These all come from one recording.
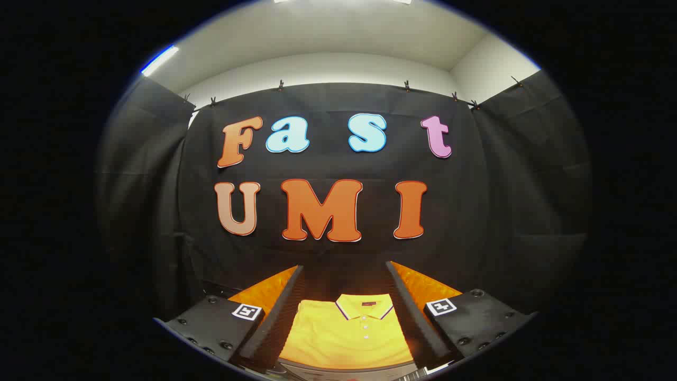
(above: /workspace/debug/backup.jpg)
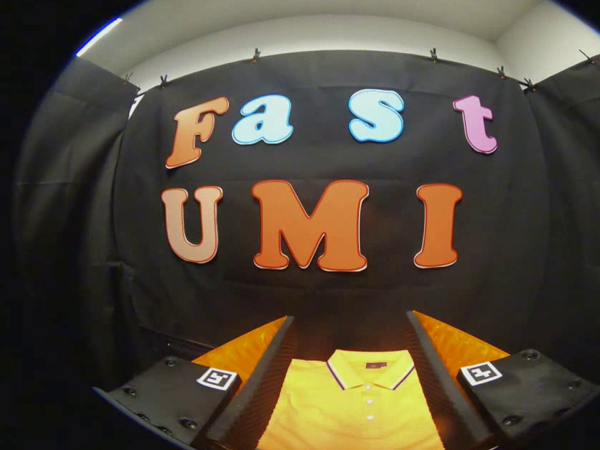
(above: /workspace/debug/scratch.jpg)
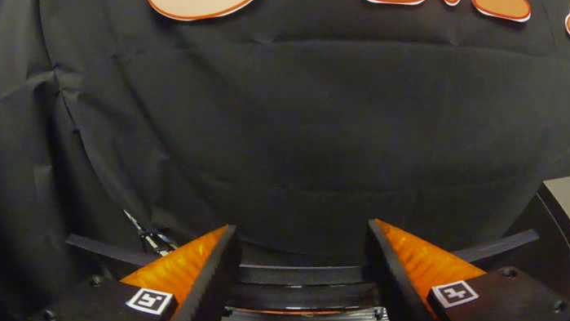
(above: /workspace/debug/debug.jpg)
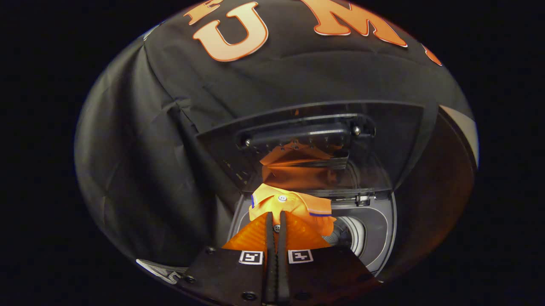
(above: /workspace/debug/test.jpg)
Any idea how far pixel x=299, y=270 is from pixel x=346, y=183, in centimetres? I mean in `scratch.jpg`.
36.5
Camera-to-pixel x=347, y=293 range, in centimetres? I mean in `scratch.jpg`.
74.3
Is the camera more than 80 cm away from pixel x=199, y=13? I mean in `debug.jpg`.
no
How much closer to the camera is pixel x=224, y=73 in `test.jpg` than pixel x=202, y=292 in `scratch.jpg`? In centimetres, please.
41.9
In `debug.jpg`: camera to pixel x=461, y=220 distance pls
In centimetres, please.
63.1
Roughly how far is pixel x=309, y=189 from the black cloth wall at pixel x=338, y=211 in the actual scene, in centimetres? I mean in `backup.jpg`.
18.4
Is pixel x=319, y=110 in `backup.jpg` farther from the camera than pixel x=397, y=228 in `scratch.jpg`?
yes
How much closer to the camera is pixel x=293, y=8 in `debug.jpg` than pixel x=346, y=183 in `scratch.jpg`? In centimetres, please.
37.3
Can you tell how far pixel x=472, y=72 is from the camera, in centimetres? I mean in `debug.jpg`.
37.2
